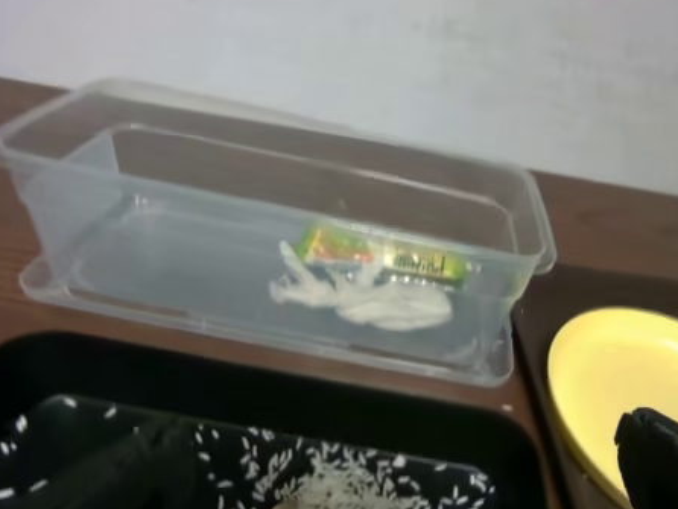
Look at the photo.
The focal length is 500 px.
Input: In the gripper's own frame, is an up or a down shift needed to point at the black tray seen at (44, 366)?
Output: down
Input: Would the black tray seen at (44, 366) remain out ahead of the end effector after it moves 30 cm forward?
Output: no
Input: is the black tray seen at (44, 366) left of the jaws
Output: yes
